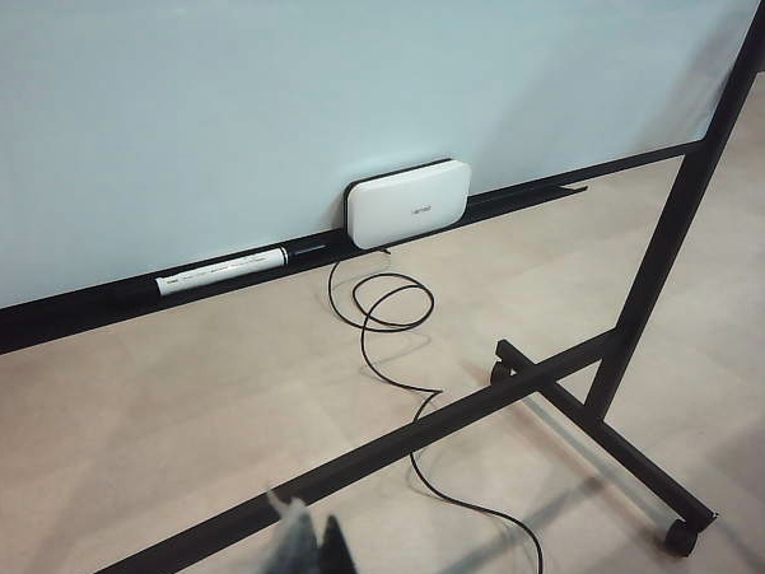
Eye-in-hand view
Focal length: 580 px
end effector tip to the whiteboard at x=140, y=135 distance (cm): 36.8
